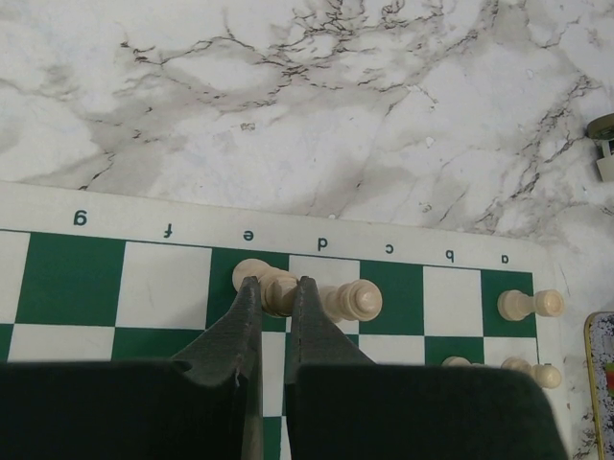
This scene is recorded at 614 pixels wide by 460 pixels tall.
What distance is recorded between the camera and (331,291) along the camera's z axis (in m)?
0.19

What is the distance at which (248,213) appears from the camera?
0.20 metres

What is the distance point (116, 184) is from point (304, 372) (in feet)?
0.58

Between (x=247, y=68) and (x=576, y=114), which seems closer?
(x=247, y=68)

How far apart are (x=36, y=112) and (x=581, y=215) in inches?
12.35

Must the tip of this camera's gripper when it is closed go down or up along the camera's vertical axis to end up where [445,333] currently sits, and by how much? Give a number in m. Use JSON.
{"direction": "down", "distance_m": 0.034}

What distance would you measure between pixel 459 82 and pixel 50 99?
0.23 meters

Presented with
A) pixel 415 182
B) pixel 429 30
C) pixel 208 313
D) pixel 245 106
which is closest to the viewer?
pixel 208 313

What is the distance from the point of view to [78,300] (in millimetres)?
170

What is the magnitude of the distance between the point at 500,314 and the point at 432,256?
0.172 ft

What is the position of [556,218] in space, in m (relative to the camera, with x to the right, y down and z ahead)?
(0.158, -0.007, 0.262)

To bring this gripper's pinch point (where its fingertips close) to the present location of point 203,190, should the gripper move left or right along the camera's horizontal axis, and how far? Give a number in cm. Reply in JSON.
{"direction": "left", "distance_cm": 4.1}

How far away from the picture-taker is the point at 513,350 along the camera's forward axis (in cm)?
23.0

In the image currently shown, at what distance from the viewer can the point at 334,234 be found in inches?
8.34

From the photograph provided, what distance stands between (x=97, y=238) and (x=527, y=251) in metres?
0.23

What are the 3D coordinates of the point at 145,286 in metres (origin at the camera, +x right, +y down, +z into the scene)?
(-0.070, 0.024, 0.179)

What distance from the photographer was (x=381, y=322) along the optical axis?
0.687 ft

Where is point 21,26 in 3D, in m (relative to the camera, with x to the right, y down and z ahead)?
(-0.131, -0.093, 0.188)

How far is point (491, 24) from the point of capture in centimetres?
28.1

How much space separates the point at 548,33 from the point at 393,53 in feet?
0.44

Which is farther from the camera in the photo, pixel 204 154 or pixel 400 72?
pixel 400 72

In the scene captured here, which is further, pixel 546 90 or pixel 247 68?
pixel 546 90

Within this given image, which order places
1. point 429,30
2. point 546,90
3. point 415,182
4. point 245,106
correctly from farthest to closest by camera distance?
point 546,90, point 429,30, point 415,182, point 245,106

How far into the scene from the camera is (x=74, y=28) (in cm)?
19.5

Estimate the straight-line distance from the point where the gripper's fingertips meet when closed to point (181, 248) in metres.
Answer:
0.06

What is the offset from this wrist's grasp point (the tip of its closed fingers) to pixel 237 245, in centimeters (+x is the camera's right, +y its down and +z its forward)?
(-2.4, -1.3, 4.7)

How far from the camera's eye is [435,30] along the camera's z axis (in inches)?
10.39
